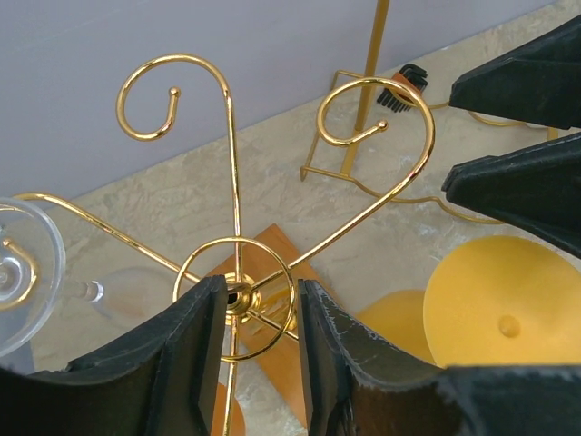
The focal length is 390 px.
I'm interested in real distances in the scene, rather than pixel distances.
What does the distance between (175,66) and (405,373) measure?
0.442 m

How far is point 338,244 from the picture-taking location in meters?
0.513

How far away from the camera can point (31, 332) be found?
0.158m

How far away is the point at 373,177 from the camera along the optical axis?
53.8cm

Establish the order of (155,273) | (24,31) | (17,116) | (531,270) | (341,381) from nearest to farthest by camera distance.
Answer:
(341,381) < (531,270) < (24,31) < (17,116) < (155,273)

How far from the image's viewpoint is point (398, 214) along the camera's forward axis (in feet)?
1.704

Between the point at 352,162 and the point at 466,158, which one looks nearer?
the point at 352,162

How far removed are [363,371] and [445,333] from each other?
108mm

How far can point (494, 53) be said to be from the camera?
58.3 centimetres

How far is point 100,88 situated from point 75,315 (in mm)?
295

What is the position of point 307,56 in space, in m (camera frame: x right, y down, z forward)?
(0.021, -0.206, 0.501)

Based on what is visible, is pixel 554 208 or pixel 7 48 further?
pixel 7 48

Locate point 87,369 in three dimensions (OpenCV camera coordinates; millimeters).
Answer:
(-34, 25, 63)

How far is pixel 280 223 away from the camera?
0.526 metres

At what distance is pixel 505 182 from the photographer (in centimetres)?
13.1

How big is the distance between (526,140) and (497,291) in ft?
1.513

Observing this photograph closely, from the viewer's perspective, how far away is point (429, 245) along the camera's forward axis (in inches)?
19.85
